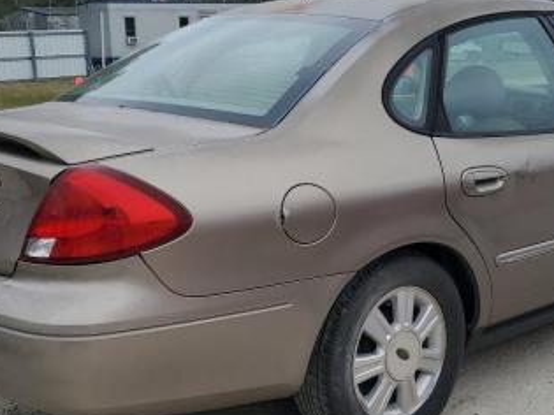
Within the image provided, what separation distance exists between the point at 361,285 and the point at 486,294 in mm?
640

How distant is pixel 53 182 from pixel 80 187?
90 millimetres

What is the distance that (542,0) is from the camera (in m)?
4.00

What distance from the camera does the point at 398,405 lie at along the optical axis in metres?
3.09

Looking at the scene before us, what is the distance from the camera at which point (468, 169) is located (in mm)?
3185

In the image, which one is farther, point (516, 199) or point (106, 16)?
point (106, 16)

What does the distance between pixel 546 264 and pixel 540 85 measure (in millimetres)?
744

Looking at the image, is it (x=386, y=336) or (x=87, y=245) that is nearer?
(x=87, y=245)

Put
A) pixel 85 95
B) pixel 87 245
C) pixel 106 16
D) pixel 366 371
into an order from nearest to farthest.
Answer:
pixel 87 245 → pixel 366 371 → pixel 85 95 → pixel 106 16

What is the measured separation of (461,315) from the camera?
3.21m

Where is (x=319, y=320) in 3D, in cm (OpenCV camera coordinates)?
(13, 35, 280)

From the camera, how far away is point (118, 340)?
8.07 feet

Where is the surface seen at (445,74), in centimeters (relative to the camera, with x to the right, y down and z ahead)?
(61, -48, 329)

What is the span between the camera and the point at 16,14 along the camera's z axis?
4259 centimetres

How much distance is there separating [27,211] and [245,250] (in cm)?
63

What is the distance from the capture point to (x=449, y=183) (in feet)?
10.2

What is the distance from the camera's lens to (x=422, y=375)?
3163 millimetres

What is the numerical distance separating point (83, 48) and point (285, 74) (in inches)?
1183

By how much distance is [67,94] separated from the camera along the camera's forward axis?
3765 mm

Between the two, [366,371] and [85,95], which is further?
[85,95]

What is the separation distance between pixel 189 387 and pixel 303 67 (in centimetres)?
117

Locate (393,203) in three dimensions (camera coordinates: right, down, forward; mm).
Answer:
(373, -14, 2914)

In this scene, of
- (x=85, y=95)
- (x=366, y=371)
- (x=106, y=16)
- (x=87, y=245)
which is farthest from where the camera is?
(x=106, y=16)
